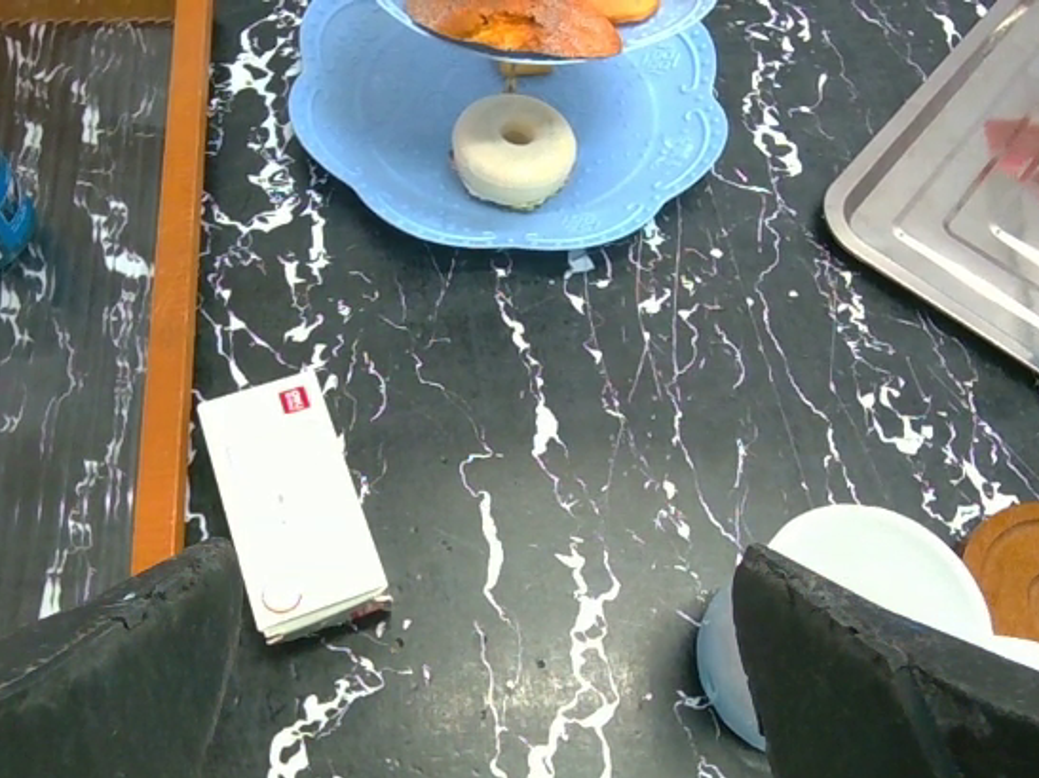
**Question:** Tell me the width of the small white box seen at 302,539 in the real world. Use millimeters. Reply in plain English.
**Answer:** To grasp the small white box seen at 302,539, the gripper must open about 54 millimeters.

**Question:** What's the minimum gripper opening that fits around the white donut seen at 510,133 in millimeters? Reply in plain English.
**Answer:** Edge to edge, the white donut seen at 510,133 spans 67 millimeters.

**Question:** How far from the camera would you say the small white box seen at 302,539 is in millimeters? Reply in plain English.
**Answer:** Seen from the camera, the small white box seen at 302,539 lies at a depth of 345 millimeters.

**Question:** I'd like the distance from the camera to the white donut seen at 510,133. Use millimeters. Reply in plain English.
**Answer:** Seen from the camera, the white donut seen at 510,133 lies at a depth of 459 millimeters.

